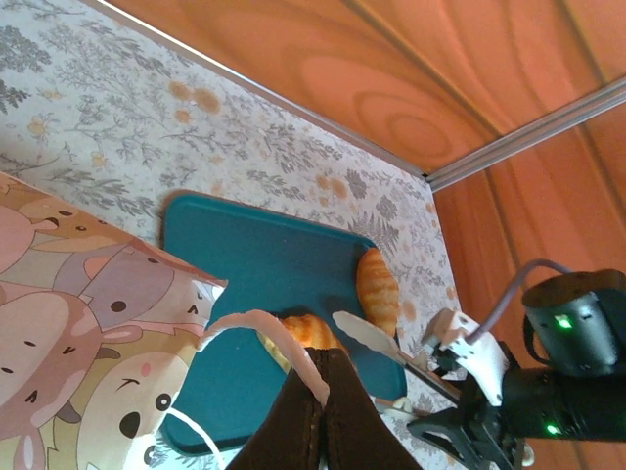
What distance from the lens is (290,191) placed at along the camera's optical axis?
1.898 feet

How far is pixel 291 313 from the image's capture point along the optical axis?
19.30 inches

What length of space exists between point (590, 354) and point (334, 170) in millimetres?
484

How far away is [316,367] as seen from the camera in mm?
79

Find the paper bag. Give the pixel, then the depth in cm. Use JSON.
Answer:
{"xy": [89, 333], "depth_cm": 14.3}

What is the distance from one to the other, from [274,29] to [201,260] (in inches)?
14.38

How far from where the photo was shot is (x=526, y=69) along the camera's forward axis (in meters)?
0.683

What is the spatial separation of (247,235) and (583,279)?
0.353 metres

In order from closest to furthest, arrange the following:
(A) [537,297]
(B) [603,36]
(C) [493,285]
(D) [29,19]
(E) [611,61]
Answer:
(A) [537,297], (D) [29,19], (B) [603,36], (E) [611,61], (C) [493,285]

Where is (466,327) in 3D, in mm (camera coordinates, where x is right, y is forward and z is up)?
(135, 335, -82)

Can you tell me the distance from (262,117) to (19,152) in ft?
1.093

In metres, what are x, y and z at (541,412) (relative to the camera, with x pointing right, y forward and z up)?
(0.182, 0.302, -0.143)

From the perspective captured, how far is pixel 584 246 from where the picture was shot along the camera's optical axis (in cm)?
72.7

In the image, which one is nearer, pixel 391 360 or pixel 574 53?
pixel 391 360

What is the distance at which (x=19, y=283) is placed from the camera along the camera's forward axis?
0.479 feet

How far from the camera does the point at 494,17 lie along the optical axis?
0.583 meters

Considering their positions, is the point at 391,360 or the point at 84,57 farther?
the point at 391,360

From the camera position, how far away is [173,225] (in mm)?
420
